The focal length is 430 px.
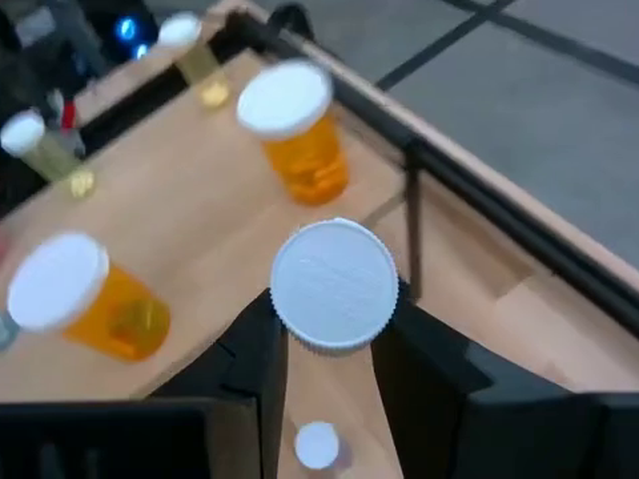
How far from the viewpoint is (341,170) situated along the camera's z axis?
23.7cm

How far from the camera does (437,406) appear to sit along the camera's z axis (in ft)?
0.23

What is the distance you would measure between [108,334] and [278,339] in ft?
0.50

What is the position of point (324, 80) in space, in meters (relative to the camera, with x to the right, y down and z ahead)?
(0.002, -0.073, 0.197)

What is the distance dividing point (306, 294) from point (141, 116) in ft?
1.83

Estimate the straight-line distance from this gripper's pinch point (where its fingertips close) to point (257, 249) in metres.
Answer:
0.14

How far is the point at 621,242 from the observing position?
46.77 inches

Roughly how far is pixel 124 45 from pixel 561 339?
1.99 metres

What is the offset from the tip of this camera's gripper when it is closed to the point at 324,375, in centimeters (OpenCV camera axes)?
(-0.1, 8.9, 23.1)

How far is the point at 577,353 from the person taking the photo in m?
0.30

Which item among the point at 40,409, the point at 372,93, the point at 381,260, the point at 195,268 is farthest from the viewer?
the point at 372,93

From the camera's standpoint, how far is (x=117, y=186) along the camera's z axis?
300 millimetres

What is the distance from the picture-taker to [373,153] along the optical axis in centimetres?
25.5

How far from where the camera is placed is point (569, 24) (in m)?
1.64

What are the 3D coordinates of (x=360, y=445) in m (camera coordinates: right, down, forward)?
(0.028, 0.146, 0.309)

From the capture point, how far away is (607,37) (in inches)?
61.29

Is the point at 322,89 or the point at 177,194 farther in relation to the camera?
the point at 177,194

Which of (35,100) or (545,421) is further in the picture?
(35,100)

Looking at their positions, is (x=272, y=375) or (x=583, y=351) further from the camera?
(x=583, y=351)

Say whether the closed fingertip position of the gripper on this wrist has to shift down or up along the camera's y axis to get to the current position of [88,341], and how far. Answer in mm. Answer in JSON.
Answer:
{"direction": "down", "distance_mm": 30}

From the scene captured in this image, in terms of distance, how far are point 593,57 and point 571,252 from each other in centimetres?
155.9

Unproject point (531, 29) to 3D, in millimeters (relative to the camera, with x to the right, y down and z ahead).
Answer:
(808, -799, 1674)

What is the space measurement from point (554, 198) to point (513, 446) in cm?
141.8

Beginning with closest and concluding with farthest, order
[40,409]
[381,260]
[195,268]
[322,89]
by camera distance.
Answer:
1. [40,409]
2. [381,260]
3. [322,89]
4. [195,268]

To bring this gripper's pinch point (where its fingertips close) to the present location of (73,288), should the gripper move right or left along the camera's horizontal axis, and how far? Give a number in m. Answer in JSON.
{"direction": "left", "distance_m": 0.106}

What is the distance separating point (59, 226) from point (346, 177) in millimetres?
207

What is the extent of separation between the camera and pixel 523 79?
155.9 centimetres
